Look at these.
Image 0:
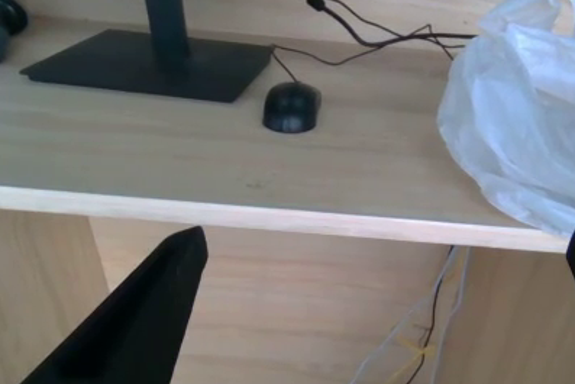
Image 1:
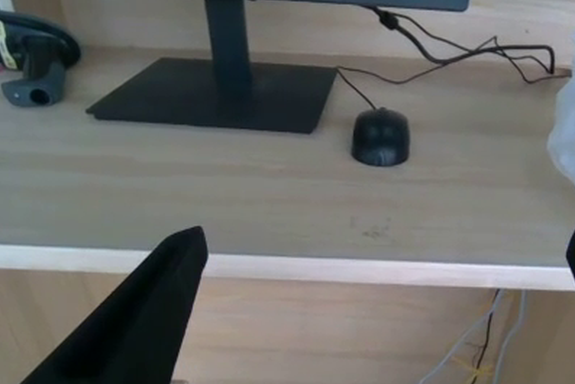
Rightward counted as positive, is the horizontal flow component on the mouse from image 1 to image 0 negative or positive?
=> Negative.
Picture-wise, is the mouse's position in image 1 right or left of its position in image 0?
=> Right.
